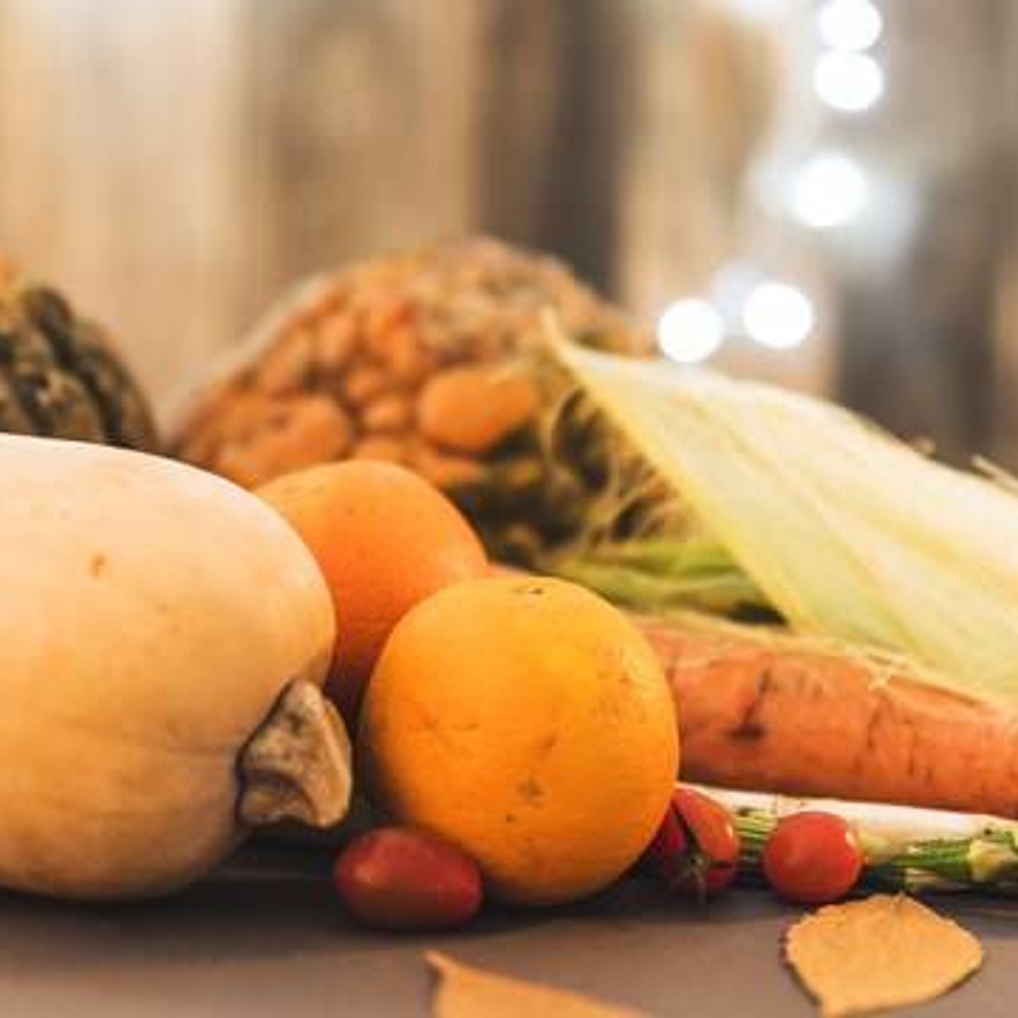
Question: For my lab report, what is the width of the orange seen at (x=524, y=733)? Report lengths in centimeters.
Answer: approximately 7.3 cm

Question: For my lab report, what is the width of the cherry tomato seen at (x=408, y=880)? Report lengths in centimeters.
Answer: approximately 2.1 cm

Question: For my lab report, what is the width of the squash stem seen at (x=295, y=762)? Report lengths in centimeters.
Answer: approximately 2.4 cm

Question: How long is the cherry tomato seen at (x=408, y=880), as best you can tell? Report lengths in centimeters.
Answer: approximately 3.2 cm

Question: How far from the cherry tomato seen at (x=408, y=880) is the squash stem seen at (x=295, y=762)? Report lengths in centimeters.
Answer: approximately 3.5 cm

